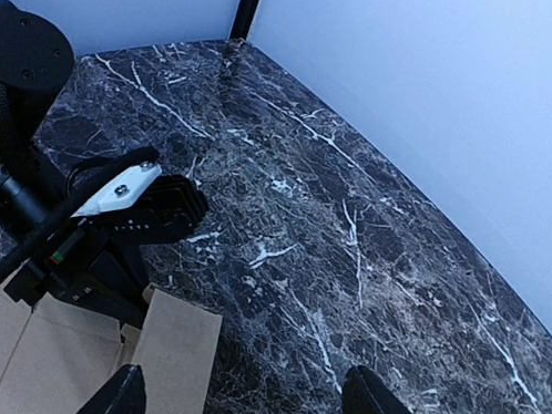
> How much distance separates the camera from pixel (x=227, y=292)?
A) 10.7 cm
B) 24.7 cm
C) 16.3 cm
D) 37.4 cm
D
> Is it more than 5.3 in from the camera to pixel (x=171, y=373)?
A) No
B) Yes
B
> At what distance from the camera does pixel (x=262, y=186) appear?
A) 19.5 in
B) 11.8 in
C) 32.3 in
A
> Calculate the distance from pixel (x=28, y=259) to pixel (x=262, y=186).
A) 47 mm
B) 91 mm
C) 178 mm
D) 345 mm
D
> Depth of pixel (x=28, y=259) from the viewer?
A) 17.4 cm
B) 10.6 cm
A
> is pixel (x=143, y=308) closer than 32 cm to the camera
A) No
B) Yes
B
